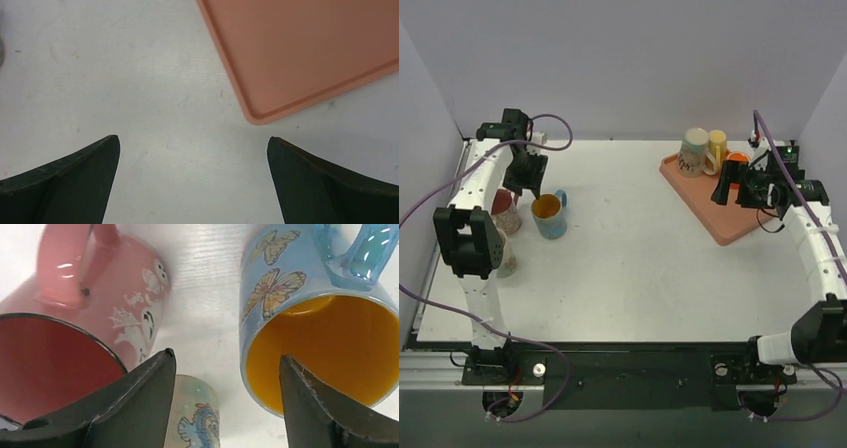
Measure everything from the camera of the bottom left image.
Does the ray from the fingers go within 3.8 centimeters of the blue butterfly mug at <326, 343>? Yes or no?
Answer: No.
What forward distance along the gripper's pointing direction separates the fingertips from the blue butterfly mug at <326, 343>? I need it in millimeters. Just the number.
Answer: 59
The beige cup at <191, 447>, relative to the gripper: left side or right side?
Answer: left
